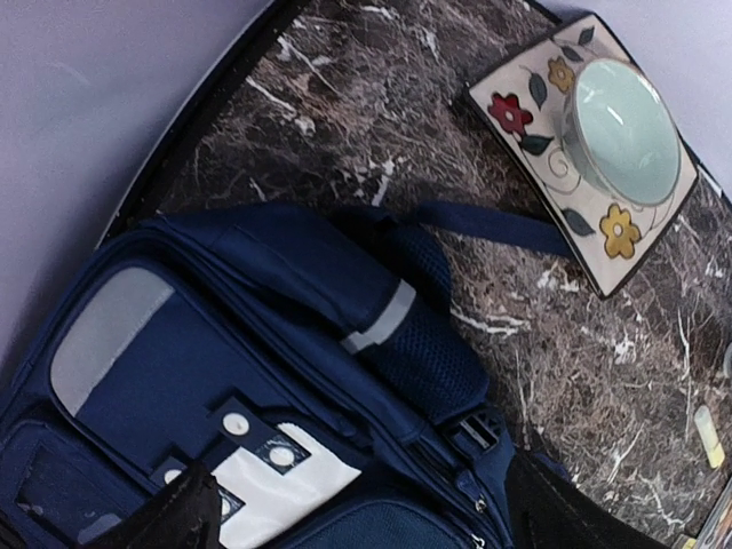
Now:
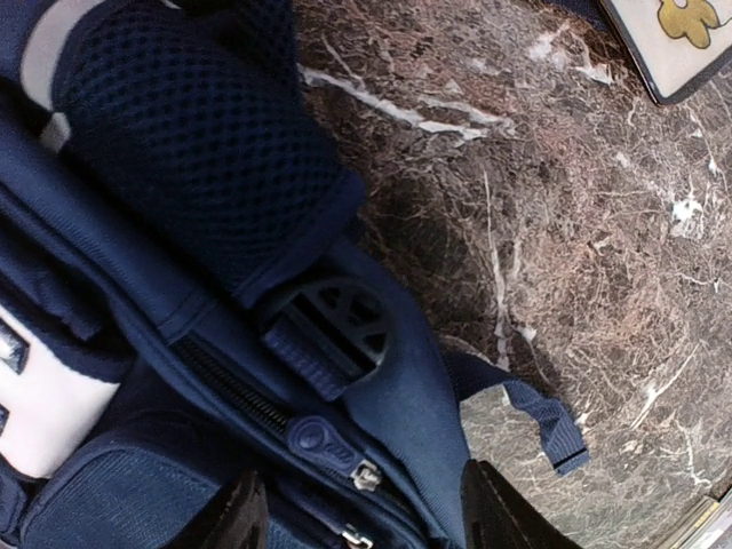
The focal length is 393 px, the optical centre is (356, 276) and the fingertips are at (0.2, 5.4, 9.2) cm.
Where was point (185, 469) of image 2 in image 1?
[417, 510]
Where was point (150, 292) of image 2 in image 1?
[404, 422]
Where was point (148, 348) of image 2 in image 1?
[388, 449]
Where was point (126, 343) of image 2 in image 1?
[371, 450]
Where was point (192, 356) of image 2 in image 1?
[415, 449]
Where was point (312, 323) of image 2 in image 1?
[473, 428]
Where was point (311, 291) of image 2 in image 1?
[475, 415]
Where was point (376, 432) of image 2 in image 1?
[487, 479]
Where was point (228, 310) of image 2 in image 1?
[432, 427]
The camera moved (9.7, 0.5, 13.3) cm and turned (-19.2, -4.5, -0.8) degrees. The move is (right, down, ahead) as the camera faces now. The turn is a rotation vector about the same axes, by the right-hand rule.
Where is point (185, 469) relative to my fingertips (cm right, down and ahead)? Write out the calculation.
In image 1: (417, 510)
Lens distortion: too large to triangulate
Depth by eye ≈ 9.9 cm
Right of the camera ≈ -5.0 cm
Down from the camera ≈ 5.7 cm
Offset = (right, down, depth) - fingertips = (-5.0, 5.7, 9.9) - (0.2, 5.4, 9.2) = (-5.2, 0.3, 0.7) cm
Between the fingers? no
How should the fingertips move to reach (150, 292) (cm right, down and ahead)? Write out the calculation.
In image 1: (404, 422)
Lens distortion: too large to triangulate
Depth by eye ≈ 9.2 cm
Right of the camera ≈ -5.3 cm
Down from the camera ≈ 0.4 cm
Offset = (right, down, depth) - fingertips = (-5.3, 0.4, 9.2) - (0.2, 5.4, 9.2) = (-5.5, -5.0, 0.0) cm
Between the fingers? no
